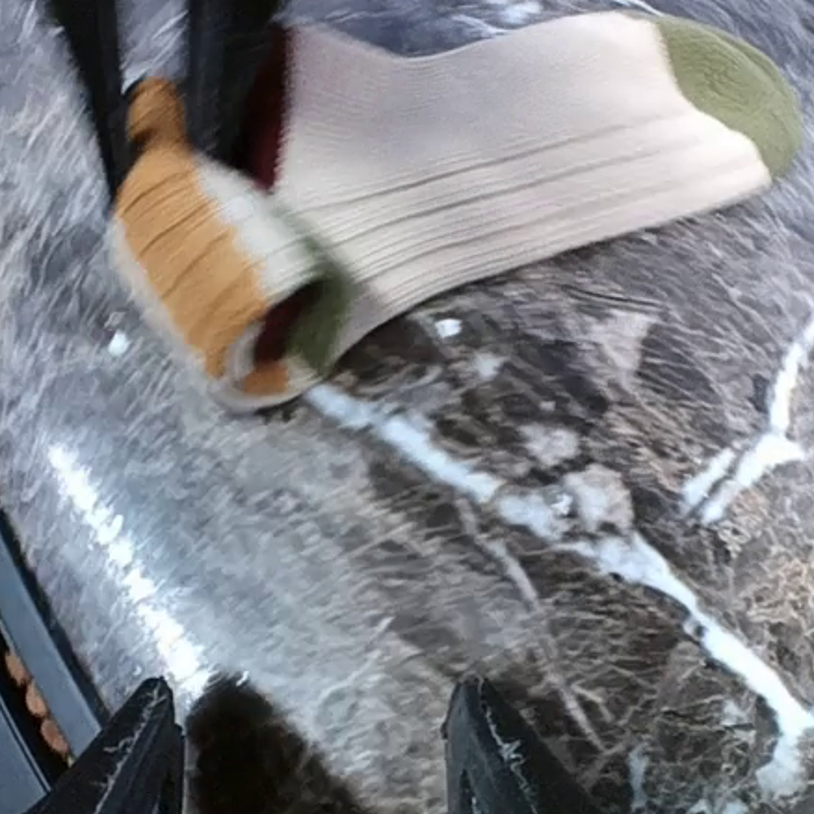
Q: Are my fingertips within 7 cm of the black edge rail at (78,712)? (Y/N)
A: Y.
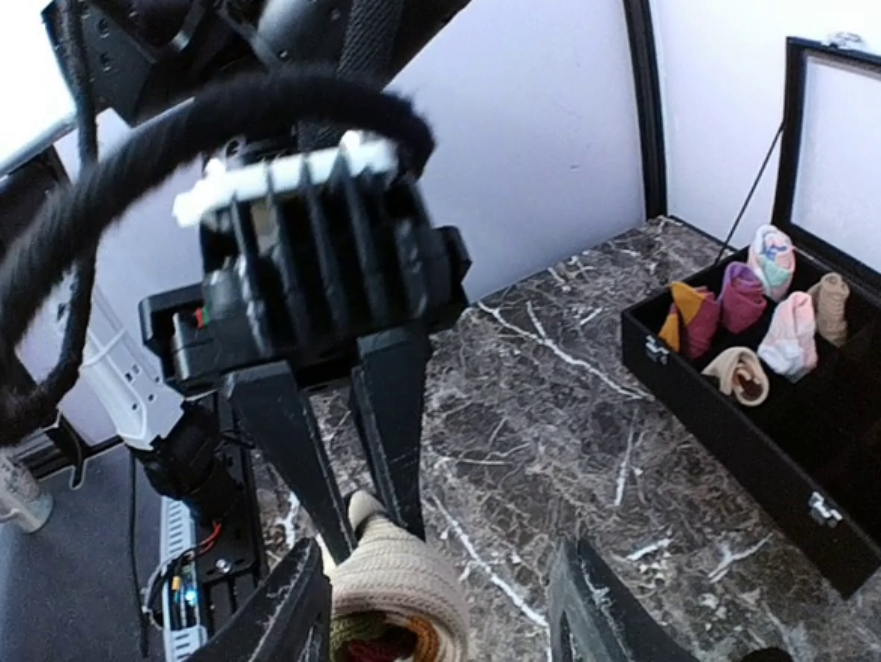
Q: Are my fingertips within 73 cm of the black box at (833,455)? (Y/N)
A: Y.
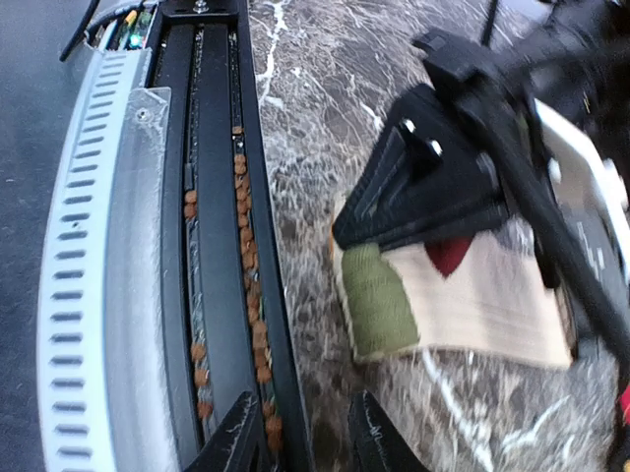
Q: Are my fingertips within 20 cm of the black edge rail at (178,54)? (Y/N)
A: N.
